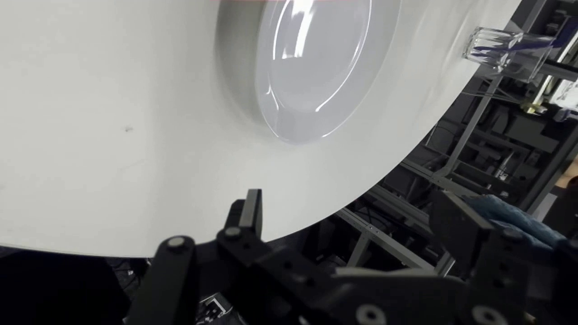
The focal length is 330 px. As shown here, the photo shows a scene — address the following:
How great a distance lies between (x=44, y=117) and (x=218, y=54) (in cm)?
10.5

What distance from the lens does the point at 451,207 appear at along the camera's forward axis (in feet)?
0.482

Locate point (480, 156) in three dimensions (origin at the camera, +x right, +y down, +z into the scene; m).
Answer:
(2.262, -0.083, 3.949)

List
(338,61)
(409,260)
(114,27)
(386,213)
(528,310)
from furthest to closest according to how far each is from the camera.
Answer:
(386,213) > (409,260) > (338,61) > (114,27) > (528,310)

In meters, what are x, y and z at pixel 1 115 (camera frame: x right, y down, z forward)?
(-0.132, -0.022, 0.152)

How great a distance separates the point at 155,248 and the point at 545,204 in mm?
3127

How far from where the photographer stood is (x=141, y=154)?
0.701ft

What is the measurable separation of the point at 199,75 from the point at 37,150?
0.098m

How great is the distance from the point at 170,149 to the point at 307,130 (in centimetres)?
14.8

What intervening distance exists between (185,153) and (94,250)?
0.088 m

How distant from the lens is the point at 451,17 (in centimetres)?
49.8

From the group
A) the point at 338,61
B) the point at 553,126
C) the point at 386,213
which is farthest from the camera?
the point at 553,126

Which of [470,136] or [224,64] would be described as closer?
[224,64]

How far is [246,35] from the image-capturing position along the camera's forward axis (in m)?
0.229

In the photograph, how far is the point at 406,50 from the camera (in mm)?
433

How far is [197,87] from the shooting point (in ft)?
0.722

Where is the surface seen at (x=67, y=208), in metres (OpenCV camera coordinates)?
(-0.131, 0.027, 0.195)

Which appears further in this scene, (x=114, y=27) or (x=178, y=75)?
(x=178, y=75)

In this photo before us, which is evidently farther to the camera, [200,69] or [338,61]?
[338,61]

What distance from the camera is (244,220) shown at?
126 mm

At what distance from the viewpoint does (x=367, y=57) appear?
358 millimetres

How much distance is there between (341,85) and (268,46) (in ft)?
0.403

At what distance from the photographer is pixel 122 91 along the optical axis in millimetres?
186
